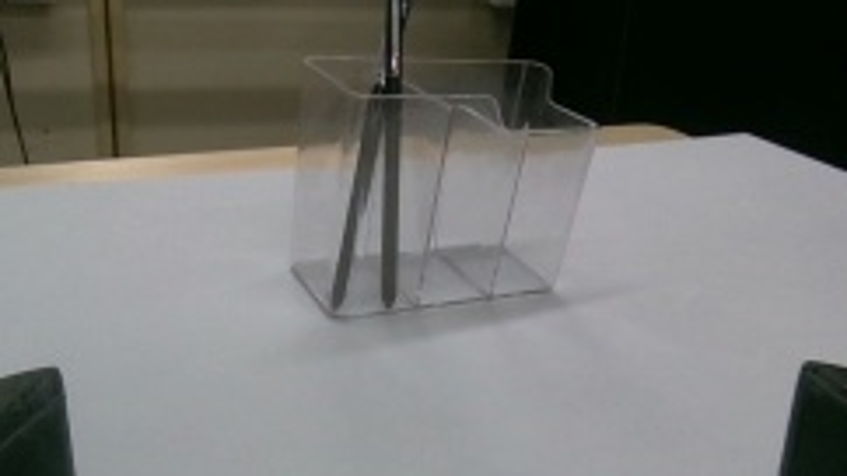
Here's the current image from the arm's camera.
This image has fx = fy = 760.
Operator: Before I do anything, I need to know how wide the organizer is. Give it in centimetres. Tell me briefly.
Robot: The true width of the organizer is 13.2 centimeters.
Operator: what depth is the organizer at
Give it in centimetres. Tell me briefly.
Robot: The z-distance from the camera to the organizer is 32.2 centimeters.
